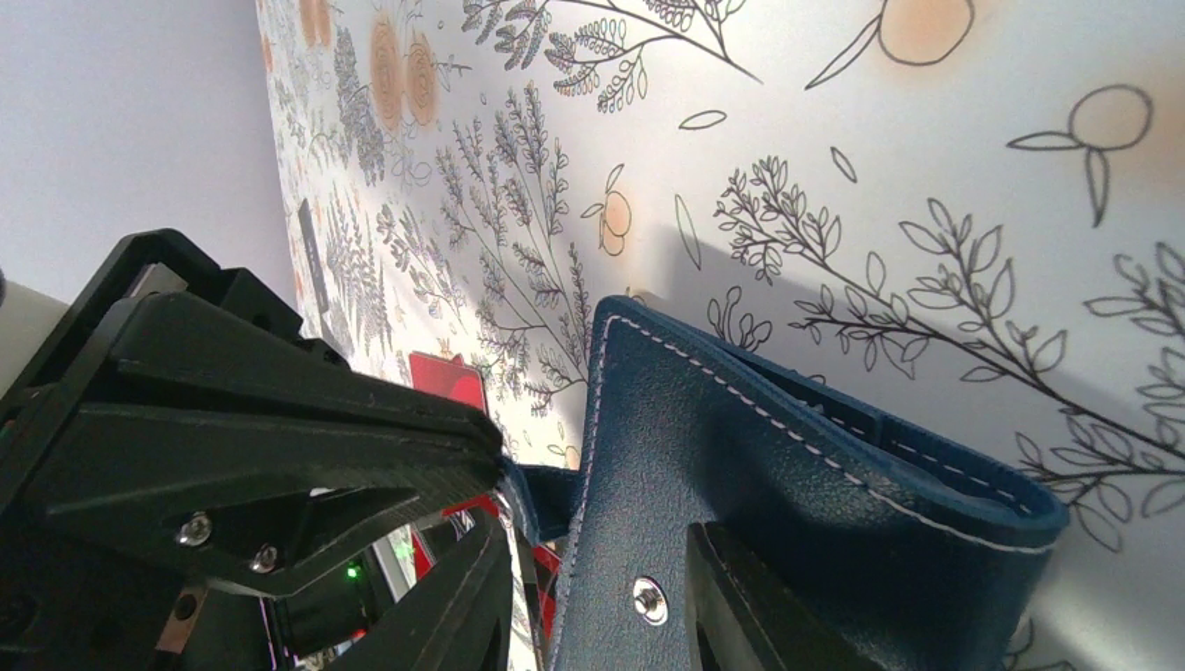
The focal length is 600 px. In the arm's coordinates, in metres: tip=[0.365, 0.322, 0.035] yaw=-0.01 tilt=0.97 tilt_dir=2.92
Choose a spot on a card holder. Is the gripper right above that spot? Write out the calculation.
Card holder: at (899, 527)
Where the gripper would land: (668, 528)
Offset right in the image ≈ 0.039 m
Offset up in the image ≈ 0.019 m
Image right, in the arm's axes = (cos(yaw), sin(yaw)) = (cos(-0.01), sin(-0.01)) = (1.000, -0.010)
Image up, in the arm's axes = (-sin(yaw), cos(yaw)) = (0.010, 1.000)
Move = offset right × image right + offset up × image up = 0.039 × (1.000, -0.010) + 0.019 × (0.010, 1.000) = (0.039, 0.019) m
New position = tip + move = (0.365, 0.322) + (0.039, 0.019) = (0.404, 0.341) m
Distance to move = √(0.039² + 0.019²) = 0.043 m
Lined up (within 0.02 m)? 0.043 ≥ 0.02, so no
